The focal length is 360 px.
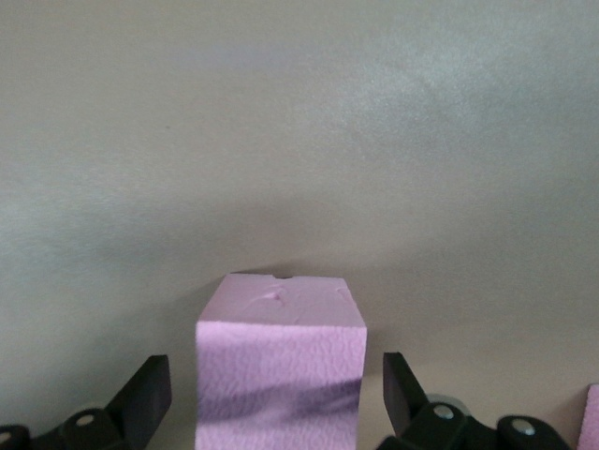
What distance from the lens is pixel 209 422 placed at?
0.428 ft

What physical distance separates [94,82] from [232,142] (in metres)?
0.070

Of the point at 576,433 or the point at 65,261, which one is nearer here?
the point at 65,261

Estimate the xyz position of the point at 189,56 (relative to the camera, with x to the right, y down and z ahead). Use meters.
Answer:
(-0.053, -0.079, 0.169)

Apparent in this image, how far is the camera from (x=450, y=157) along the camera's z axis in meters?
0.179

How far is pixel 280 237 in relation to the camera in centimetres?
18.4

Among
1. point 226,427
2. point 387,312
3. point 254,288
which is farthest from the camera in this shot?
point 387,312

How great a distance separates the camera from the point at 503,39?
0.171 m

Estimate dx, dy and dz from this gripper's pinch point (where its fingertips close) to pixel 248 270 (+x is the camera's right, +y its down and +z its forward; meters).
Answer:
(-0.016, -0.037, 0.022)

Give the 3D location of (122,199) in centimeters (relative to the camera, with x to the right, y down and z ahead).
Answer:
(-8.9, -1.3, 17.8)

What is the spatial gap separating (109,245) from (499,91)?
207 mm

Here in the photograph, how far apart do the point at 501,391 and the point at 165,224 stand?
0.204 meters

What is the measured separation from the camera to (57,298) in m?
0.186

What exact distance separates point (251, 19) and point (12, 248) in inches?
6.43

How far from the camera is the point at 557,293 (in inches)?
7.55

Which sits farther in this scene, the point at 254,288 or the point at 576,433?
the point at 576,433

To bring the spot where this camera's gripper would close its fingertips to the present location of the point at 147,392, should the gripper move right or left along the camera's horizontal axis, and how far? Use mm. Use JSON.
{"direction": "left", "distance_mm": 43}

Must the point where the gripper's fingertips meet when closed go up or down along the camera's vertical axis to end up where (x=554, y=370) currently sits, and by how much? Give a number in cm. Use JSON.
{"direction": "down", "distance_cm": 2.0}

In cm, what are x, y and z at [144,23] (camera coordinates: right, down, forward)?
(-7.3, -9.4, 16.6)

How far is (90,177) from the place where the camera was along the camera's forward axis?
17.6 centimetres

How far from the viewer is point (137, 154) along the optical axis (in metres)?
0.175

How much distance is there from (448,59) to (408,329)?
0.137 metres

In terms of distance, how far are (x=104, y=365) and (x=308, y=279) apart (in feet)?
0.391

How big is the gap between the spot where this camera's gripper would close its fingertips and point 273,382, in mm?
36

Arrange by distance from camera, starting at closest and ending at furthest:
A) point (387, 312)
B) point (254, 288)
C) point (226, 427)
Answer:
1. point (226, 427)
2. point (254, 288)
3. point (387, 312)

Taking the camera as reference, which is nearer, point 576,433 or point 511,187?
point 511,187

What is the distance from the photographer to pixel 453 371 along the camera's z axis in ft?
0.650
